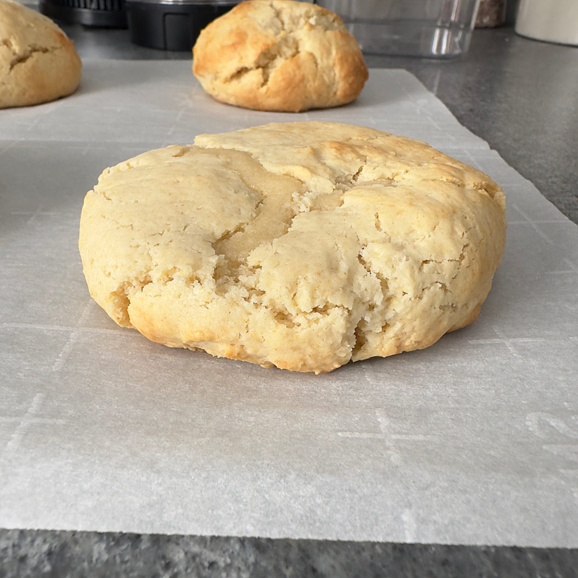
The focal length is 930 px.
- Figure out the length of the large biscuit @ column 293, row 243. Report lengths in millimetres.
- 88 mm, roughly.
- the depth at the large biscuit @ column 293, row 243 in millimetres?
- 189 mm or so.
